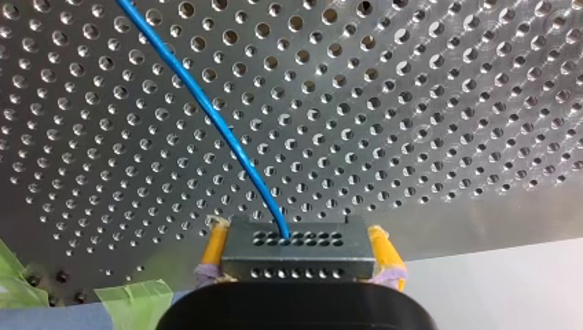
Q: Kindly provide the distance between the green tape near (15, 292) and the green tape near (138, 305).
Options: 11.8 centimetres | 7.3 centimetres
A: 11.8 centimetres
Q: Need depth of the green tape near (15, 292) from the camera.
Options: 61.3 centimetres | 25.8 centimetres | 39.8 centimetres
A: 39.8 centimetres
